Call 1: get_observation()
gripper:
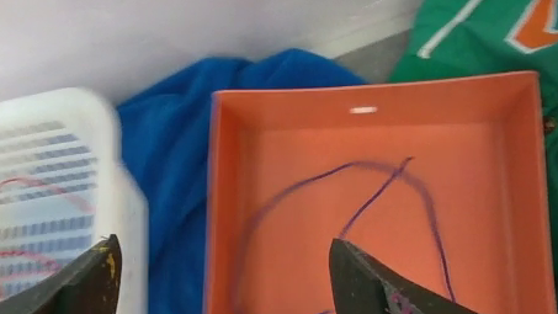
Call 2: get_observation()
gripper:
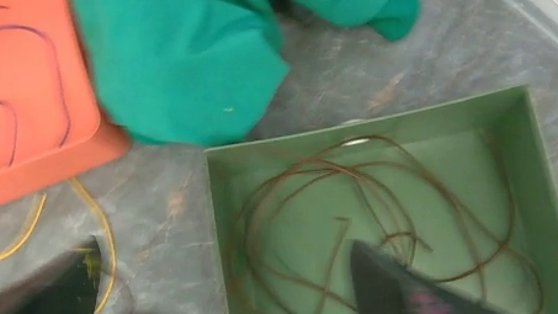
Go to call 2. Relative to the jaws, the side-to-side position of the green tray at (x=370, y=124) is 81 mm to the right.
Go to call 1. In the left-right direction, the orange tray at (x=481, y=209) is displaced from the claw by 162 mm to the right.
